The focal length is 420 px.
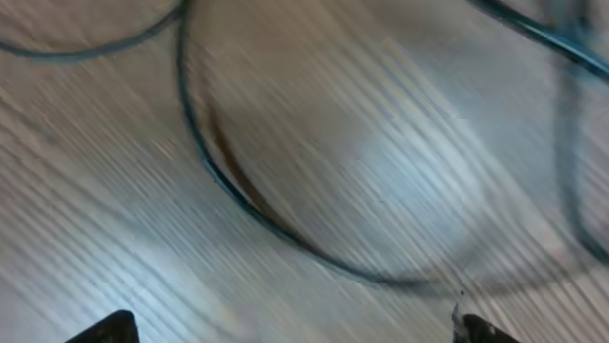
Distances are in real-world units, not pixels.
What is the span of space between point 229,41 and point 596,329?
0.254 meters

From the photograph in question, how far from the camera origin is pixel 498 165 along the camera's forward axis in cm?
21.6

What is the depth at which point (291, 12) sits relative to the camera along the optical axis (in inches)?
8.09

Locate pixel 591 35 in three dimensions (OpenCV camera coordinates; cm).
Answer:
(14.1, -6.7, 20.6)

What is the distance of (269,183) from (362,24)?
92 millimetres

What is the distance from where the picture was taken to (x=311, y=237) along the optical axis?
8.77 inches

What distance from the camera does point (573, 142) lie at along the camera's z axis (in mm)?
214

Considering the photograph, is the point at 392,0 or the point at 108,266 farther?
the point at 108,266

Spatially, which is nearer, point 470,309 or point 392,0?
point 392,0

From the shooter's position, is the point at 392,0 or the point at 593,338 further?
the point at 593,338

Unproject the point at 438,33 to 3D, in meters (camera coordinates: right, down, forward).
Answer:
(0.066, -0.067, 0.207)

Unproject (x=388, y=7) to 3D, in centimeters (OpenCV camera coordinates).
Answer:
(4.1, -8.0, 20.5)

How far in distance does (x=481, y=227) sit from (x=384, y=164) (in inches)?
2.47

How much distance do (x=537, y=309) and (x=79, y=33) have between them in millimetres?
283

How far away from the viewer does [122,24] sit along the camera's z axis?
0.678 ft

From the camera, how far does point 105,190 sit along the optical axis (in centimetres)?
22.0

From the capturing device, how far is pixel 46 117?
0.214 metres

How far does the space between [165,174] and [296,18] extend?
10.4 cm

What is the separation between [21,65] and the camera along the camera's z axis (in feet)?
0.689

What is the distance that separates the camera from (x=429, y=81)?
0.210 metres

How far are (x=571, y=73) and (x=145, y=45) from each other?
213 millimetres
